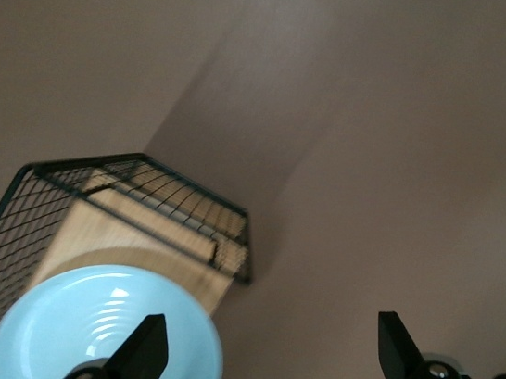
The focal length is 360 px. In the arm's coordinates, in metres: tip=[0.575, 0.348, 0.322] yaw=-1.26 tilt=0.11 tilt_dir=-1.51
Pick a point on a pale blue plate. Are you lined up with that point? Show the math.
Pale blue plate: pixel (72, 321)
Where the gripper would land: (259, 198)
Gap right in the picture ≈ -0.159 m
Gap up in the picture ≈ -0.067 m
Picture right, in the arm's axes = (cos(yaw), sin(yaw)) = (cos(-1.26), sin(-1.26)) = (0.306, -0.952)
Picture up, in the arm's axes = (-sin(yaw), cos(yaw)) = (0.952, 0.306)
Move = gap right * picture right + gap up * picture up = -0.159 * (0.306, -0.952) + (-0.067) * (0.952, 0.306) = (-0.112, 0.131) m
Goal = tip + move = (0.575, 0.348) + (-0.112, 0.131) = (0.463, 0.479) m
Length of the move = sqrt((-0.112)^2 + 0.131^2) = 0.172 m
Lined up (within 0.02 m)? 0.172 >= 0.02, so no
